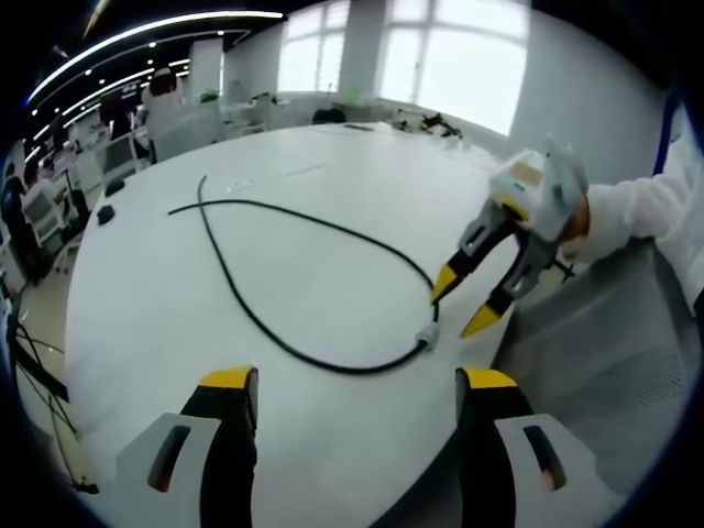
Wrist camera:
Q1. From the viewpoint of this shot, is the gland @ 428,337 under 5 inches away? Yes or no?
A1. No

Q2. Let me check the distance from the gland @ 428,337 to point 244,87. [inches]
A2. 223.5 inches

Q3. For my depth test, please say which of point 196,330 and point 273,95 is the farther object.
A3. Point 273,95

